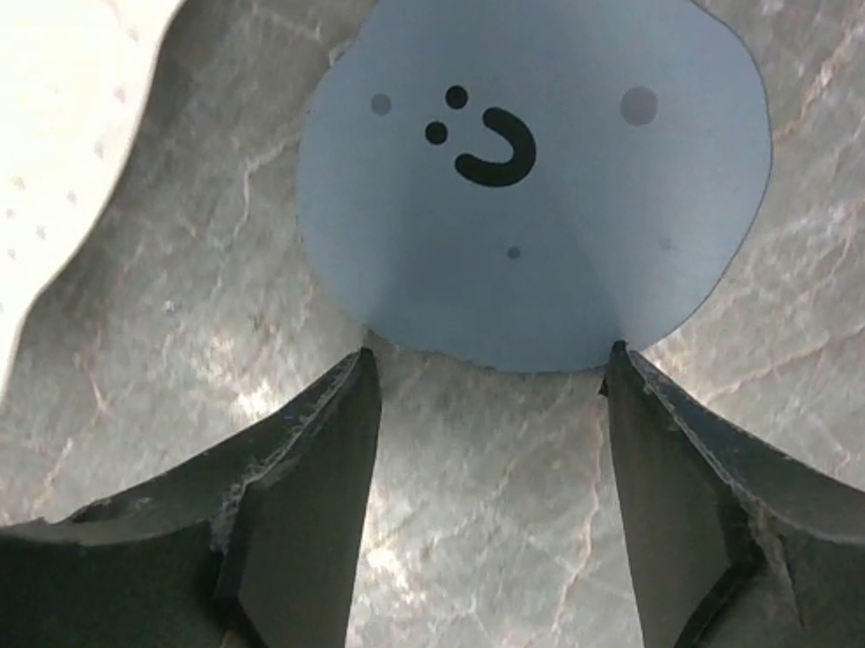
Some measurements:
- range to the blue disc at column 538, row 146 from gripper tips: 4.4 cm.
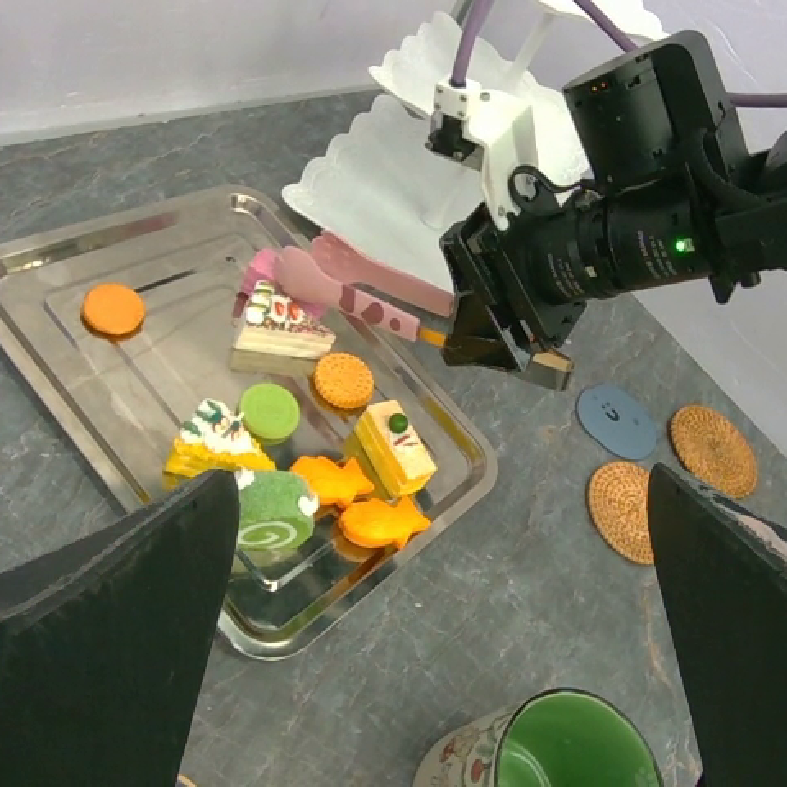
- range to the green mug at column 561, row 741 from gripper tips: 32.9 cm.
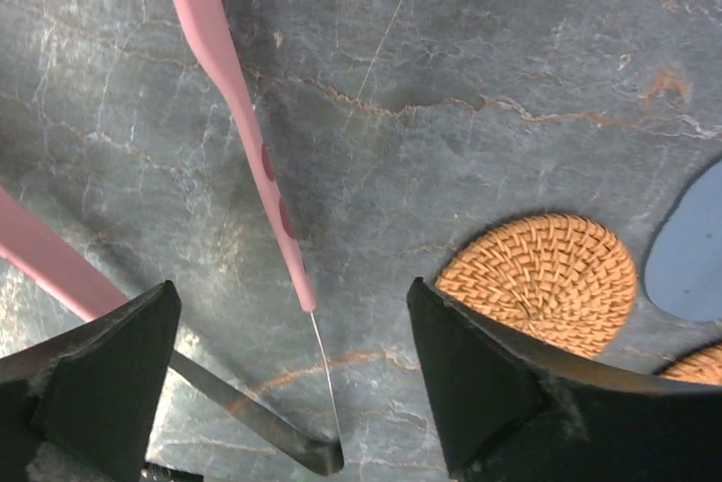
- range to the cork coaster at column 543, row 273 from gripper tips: 11.4 cm.
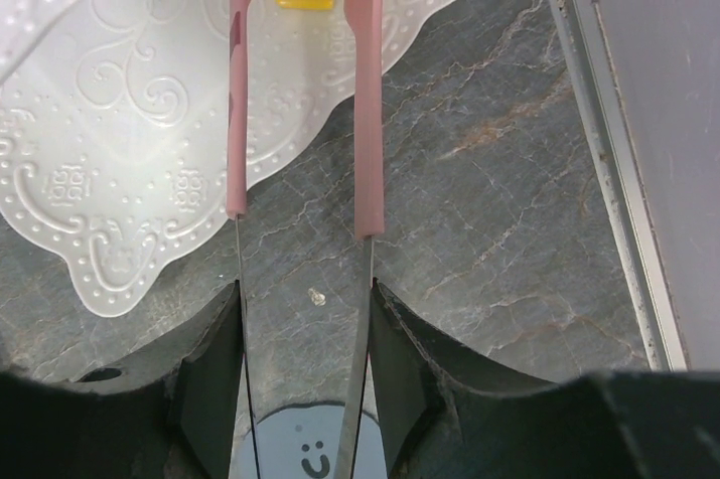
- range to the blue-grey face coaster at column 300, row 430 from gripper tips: 11.3 cm.
